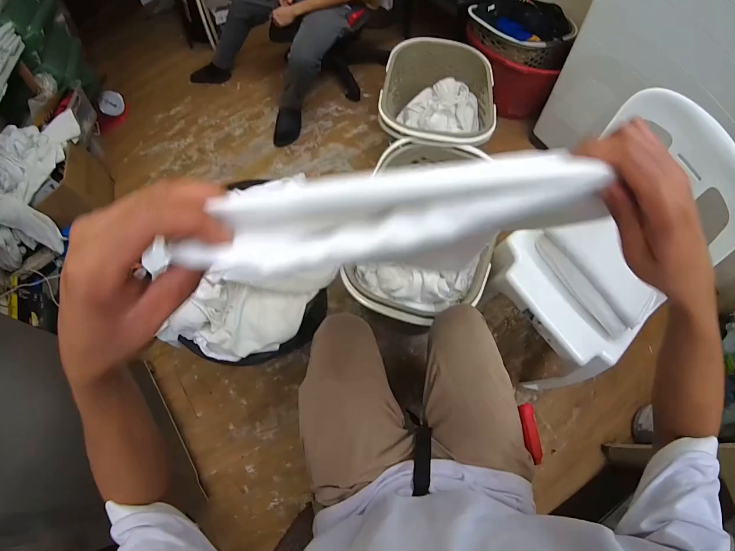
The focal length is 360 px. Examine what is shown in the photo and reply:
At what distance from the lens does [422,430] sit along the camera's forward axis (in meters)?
0.522

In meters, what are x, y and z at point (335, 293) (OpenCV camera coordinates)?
(-0.100, 0.056, 1.107)

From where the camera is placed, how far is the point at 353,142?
1.319 m

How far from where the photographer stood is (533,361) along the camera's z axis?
1015 mm

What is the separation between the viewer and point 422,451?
0.487 meters

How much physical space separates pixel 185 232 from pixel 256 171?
4.164ft

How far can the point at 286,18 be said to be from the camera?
40.16 inches

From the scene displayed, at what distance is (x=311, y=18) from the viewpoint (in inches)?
37.61

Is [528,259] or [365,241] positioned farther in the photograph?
[528,259]

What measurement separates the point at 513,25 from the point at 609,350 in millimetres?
1107

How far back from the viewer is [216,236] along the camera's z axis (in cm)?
15.0

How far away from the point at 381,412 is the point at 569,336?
0.440 meters

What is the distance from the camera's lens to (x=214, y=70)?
4.943 ft

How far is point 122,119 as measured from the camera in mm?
1481

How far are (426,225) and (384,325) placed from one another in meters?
0.954

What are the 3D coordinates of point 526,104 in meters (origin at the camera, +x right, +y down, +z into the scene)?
(0.652, -0.711, 1.259)

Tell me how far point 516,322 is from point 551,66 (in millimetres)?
1013

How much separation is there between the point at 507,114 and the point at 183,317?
145.0 centimetres

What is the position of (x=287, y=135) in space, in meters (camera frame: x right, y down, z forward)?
(-0.325, -0.545, 1.316)
